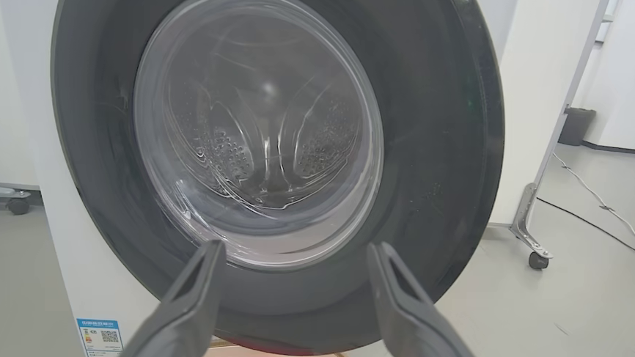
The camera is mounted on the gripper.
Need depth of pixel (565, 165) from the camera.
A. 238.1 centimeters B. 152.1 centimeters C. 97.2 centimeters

A

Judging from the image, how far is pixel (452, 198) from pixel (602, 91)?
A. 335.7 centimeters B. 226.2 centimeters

A

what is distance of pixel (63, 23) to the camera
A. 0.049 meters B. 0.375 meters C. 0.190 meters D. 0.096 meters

B

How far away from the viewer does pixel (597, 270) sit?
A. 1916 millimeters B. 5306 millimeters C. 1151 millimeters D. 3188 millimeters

C

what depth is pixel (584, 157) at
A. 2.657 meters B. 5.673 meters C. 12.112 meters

A

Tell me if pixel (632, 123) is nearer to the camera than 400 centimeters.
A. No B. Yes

B

